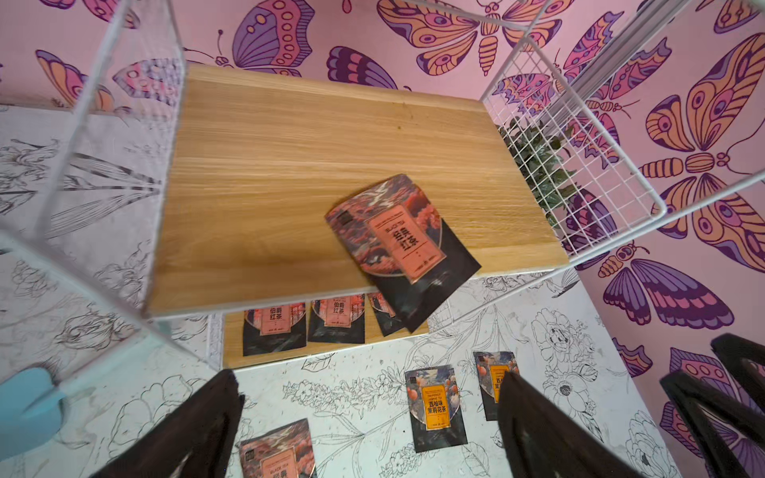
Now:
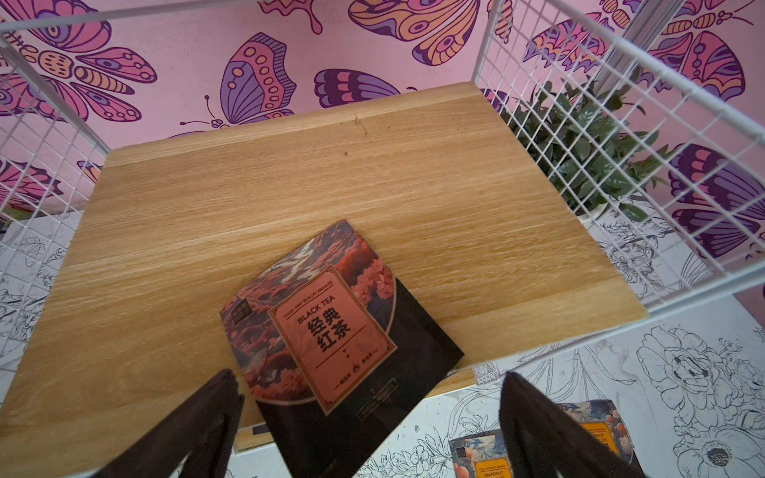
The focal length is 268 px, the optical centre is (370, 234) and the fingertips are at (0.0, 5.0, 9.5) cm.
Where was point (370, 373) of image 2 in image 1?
[434, 266]
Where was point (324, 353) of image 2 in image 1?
[405, 251]
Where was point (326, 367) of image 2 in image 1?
[408, 259]
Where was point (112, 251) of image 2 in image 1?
[220, 154]
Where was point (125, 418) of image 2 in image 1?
[269, 273]
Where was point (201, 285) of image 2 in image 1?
[304, 196]
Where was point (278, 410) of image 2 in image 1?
[382, 278]
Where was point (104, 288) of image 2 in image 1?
[223, 182]
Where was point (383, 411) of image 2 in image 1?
[440, 289]
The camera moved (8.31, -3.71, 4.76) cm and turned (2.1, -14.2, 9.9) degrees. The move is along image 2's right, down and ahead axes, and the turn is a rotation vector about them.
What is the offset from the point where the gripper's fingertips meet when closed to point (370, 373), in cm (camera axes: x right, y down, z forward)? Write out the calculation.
In image 1: (434, 266)
Lens distortion: small
Without the rotation = (434, 266) rotated by (-2.1, 14.2, -9.9) degrees = (517, 261)
Shift in x = 517 - 370 = 147 px
Pixels from centre = 517 - 370 = 147 px
Depth = (focal length * move right - pixels from centre * move ahead) / shift = (268 * 8.31 - 147 * 4.76) / 147 = (2227.08 - 699.72) / 147 = 1527.36 / 147 = 10.4 cm
Right of the camera ≈ 0.0 cm
Down from the camera ≈ 5.1 cm
Offset = (right, down, depth) - fingertips = (0.0, 5.1, 10.4) - (0.0, 5.0, 9.5) = (0.0, 0.1, 0.9) cm
Between the fingers? maybe
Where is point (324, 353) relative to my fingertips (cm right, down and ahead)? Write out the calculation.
In image 1: (405, 251)
Lens distortion: small
Without the rotation = (405, 251) rotated by (-2.1, 14.2, -9.9) degrees = (480, 250)
Shift in x = 480 - 324 = 156 px
Pixels from centre = 480 - 370 = 110 px
Depth = (focal length * move right - pixels from centre * move ahead) / shift = (268 * 8.31 - 110 * 4.76) / 156 = (2227.08 - 523.6) / 156 = 1703.48 / 156 = 10.9 cm
Right of the camera ≈ -1.9 cm
Down from the camera ≈ 4.6 cm
Offset = (right, down, depth) - fingertips = (-1.9, 4.6, 10.9) - (0.0, 5.0, 9.5) = (-1.9, -0.4, 1.4) cm
Between the fingers? no
